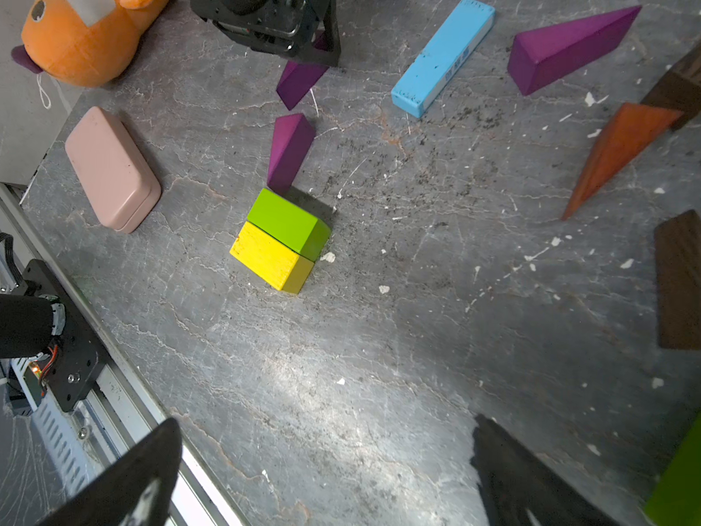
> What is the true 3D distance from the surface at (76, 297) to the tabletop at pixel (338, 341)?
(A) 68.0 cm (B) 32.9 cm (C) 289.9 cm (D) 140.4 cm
(B)
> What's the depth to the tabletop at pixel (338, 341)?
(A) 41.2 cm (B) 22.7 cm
(B)
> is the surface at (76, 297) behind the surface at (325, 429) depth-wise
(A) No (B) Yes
(B)
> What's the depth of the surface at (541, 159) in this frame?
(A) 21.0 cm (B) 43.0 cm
(A)
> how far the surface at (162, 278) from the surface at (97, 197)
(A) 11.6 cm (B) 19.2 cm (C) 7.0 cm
(A)
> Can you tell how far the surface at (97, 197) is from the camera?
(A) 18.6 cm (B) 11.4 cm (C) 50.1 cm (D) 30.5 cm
(D)
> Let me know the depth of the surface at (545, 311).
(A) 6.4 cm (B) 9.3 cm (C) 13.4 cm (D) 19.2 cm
(D)
